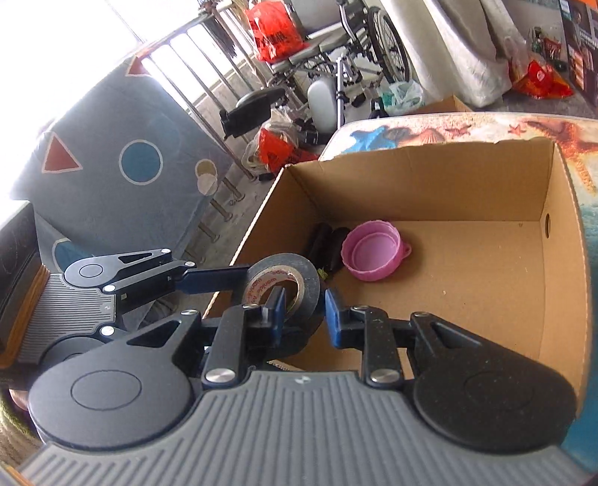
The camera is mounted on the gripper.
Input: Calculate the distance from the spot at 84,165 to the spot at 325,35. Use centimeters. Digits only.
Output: 129.7
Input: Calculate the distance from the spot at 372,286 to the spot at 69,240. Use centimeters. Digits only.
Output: 120.1
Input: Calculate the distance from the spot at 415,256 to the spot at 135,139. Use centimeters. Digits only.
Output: 128.4
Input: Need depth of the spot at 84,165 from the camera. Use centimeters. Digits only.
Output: 90.8
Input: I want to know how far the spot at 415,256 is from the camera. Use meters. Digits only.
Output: 0.314
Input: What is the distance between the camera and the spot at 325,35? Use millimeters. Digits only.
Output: 1167
